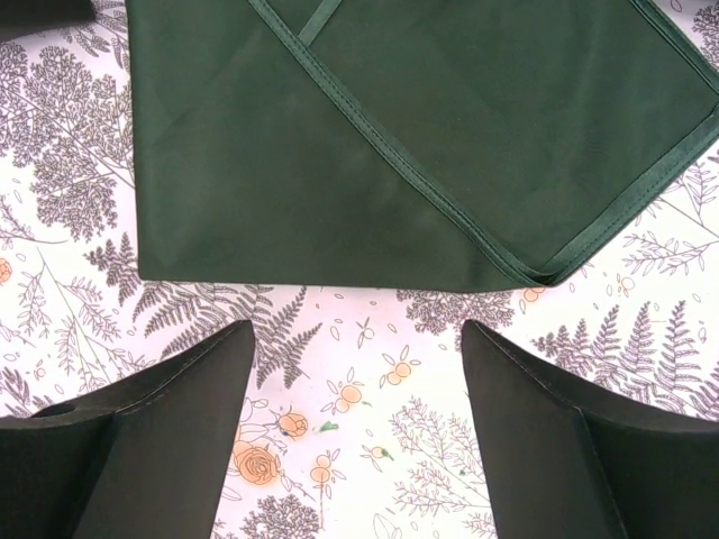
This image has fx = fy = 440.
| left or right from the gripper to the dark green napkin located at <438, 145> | Right. |
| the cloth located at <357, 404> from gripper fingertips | 6 inches. |
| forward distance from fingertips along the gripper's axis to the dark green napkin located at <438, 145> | 5 inches. |
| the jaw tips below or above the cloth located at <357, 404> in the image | Above. |
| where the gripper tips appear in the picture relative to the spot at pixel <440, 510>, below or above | Above. |
